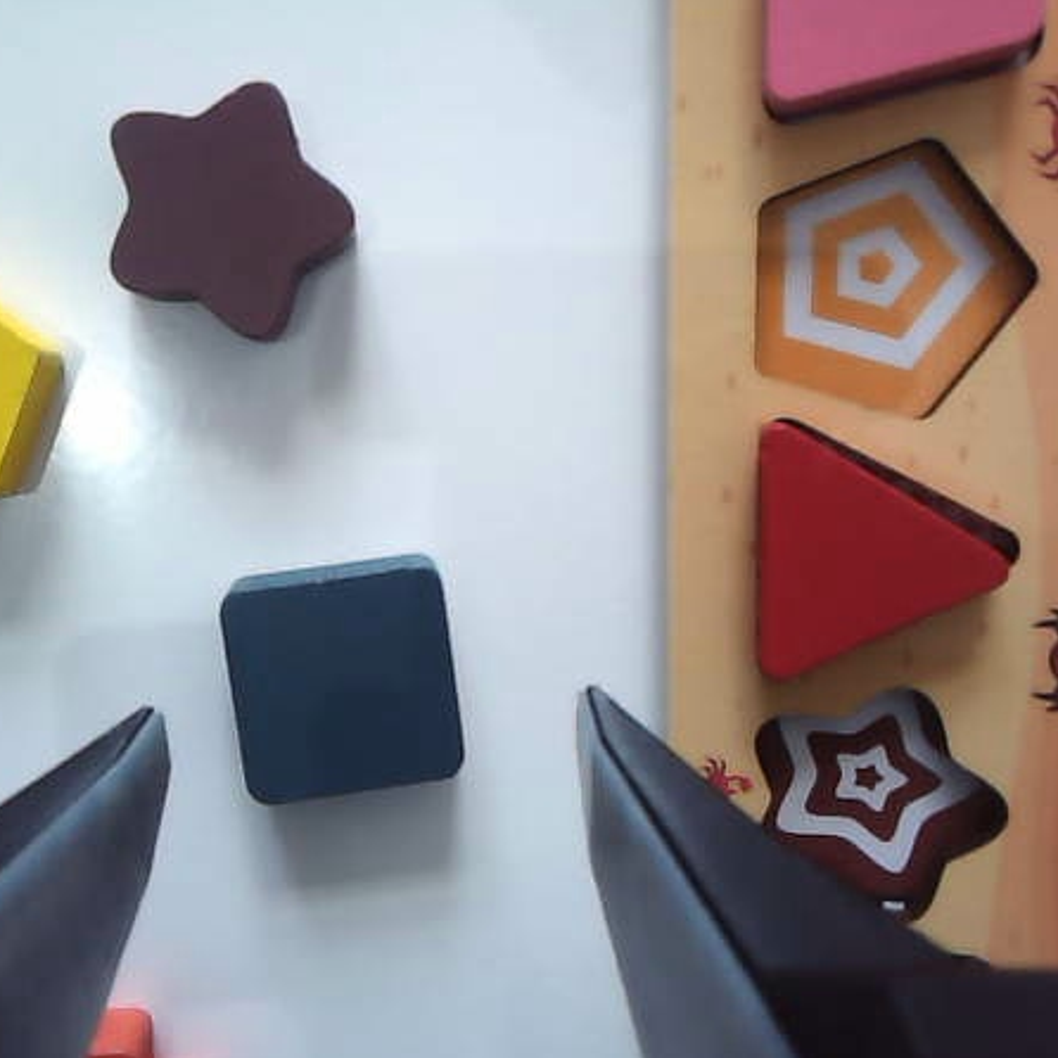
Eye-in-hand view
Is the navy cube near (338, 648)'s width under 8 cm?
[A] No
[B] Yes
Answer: [B]
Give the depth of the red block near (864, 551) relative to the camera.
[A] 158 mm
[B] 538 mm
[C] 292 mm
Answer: [A]
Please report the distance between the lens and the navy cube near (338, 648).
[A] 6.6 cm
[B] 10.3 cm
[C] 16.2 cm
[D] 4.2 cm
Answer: [C]
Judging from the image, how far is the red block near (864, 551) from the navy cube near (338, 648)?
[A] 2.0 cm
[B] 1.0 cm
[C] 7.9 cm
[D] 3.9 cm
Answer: [C]
